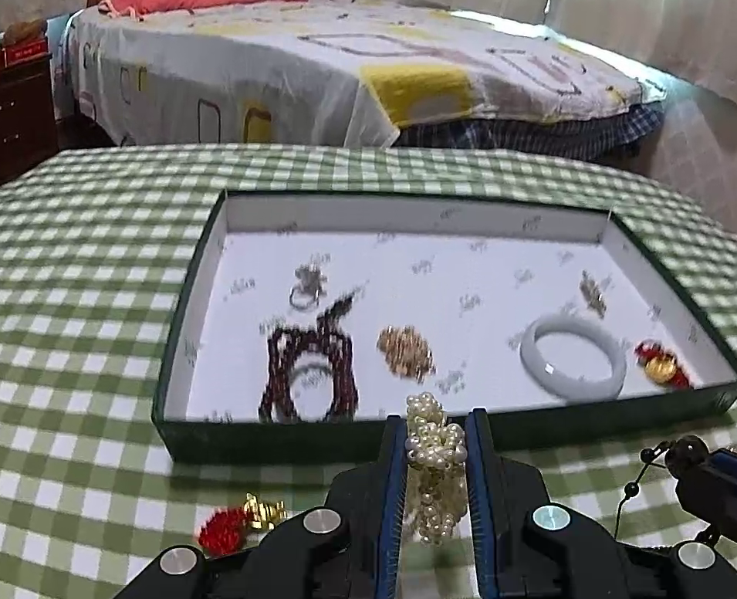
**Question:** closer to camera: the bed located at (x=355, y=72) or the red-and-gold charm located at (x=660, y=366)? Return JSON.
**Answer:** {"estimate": "red-and-gold charm"}

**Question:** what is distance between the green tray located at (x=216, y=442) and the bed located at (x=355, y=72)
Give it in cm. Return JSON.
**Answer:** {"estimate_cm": 52.5}

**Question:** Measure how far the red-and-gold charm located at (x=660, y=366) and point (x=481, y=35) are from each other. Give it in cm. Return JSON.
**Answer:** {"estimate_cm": 134.4}

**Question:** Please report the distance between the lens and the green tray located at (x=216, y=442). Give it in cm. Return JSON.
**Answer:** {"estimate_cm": 18.9}

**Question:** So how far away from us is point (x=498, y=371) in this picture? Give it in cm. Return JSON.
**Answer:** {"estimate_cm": 26.2}

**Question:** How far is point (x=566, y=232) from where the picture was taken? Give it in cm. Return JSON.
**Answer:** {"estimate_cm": 38.5}

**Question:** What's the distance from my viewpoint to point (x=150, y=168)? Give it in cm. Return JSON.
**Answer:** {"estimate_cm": 43.8}

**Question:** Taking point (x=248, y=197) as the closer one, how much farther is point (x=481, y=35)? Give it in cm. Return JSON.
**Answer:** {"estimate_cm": 93.4}

